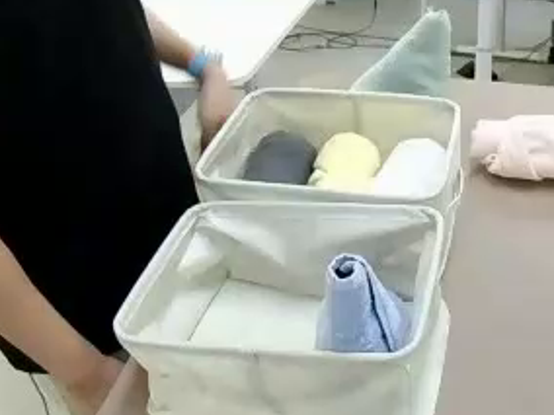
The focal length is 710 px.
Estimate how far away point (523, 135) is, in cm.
90.4
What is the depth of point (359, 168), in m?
0.86
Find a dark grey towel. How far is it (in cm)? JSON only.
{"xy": [281, 158], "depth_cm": 89.3}
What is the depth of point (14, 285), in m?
0.69
